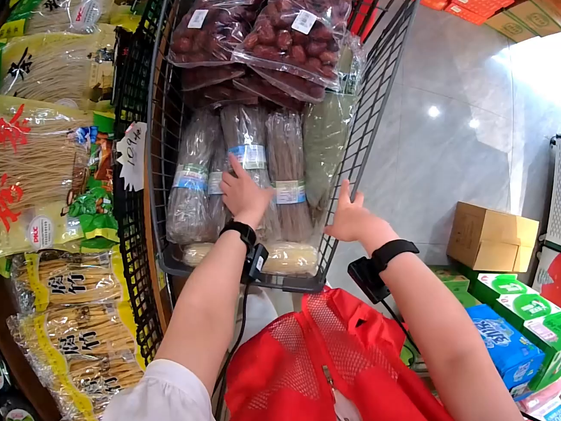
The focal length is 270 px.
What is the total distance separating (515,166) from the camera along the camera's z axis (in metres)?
1.152

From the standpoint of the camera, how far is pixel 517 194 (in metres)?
1.194

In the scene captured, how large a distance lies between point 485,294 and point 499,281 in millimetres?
189

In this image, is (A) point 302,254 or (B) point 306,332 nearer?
(B) point 306,332

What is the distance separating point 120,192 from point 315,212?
17.10 inches

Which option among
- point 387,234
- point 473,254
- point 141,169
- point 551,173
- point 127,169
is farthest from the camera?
point 551,173

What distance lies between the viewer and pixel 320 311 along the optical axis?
49.9cm

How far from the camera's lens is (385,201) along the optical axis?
3.917 ft

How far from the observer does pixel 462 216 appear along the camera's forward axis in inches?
45.77

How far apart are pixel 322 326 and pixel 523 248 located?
1.350 meters

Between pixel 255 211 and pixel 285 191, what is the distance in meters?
0.131

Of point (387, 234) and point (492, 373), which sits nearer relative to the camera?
point (492, 373)

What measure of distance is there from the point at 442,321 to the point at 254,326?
1.595 ft

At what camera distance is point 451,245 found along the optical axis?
120.8cm

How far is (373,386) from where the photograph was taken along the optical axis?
24.2cm

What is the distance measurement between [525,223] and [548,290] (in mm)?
725

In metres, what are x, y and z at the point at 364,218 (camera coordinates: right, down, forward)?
(0.122, 0.011, 0.373)

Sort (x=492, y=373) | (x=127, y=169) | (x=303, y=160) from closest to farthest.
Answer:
(x=492, y=373) → (x=127, y=169) → (x=303, y=160)

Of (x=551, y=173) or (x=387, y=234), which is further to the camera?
(x=551, y=173)

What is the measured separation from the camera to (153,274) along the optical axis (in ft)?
1.830

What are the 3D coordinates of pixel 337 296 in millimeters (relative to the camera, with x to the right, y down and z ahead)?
(113, 175, 508)

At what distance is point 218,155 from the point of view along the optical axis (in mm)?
599

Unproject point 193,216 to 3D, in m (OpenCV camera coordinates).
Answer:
(-0.176, 0.009, 0.514)
